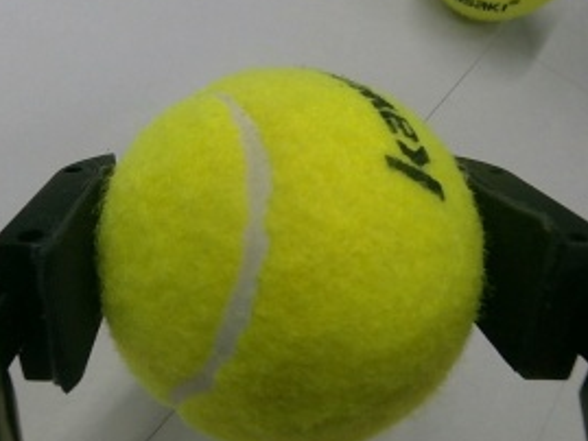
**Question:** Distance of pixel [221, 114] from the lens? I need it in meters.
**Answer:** Somewhere near 0.075 m.

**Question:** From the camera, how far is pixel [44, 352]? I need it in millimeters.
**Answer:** Roughly 75 mm.

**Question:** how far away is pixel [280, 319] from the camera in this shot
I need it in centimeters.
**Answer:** Around 6.7 cm.

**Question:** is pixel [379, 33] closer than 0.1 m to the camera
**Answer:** No

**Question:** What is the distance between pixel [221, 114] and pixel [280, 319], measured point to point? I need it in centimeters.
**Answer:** Close to 3.3 cm.

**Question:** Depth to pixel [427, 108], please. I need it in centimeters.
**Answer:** Roughly 21.5 cm.

